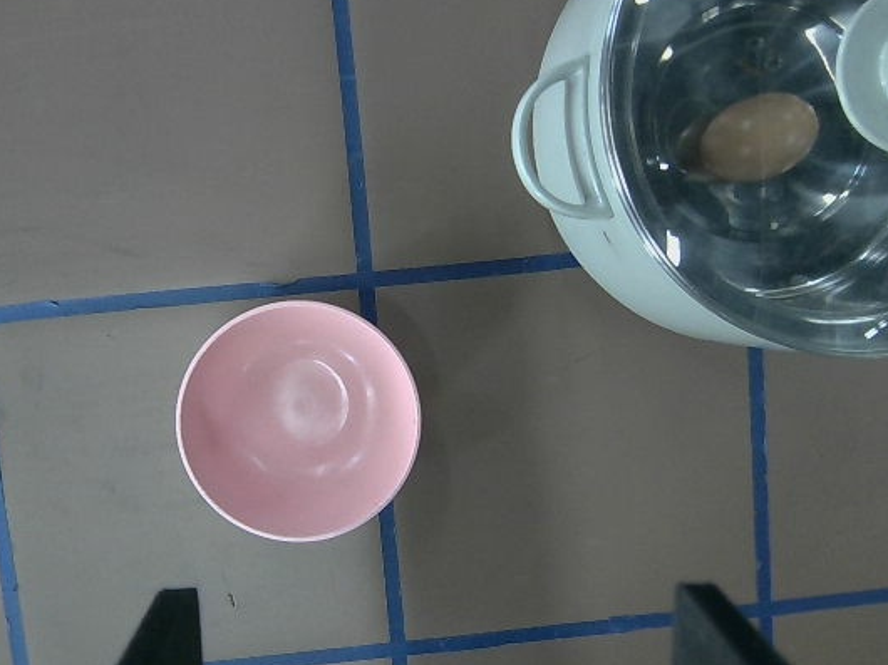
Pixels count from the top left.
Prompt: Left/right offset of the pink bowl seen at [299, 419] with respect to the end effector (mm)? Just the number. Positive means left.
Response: +57

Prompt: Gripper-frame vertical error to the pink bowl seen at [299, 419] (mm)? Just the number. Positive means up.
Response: -32

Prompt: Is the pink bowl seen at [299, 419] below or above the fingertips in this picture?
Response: above

